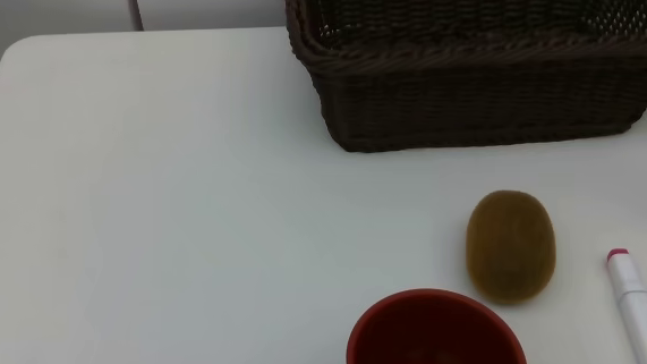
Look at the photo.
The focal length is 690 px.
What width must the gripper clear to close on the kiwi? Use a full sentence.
The real width of the kiwi is roughly 5.5 centimeters.
